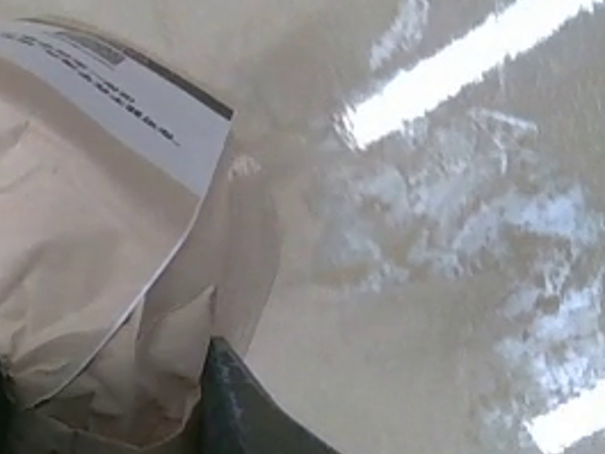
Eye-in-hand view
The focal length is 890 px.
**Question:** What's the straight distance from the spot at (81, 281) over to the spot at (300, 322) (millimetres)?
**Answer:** About 237 millimetres.

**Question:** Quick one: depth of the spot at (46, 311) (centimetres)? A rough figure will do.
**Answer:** About 12 centimetres.

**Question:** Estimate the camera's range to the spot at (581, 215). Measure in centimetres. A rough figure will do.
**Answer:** About 34 centimetres.

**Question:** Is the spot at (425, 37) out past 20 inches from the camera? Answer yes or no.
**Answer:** No.

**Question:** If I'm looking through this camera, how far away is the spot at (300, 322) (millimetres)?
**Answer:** About 353 millimetres.

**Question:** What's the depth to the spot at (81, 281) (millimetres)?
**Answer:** About 120 millimetres.

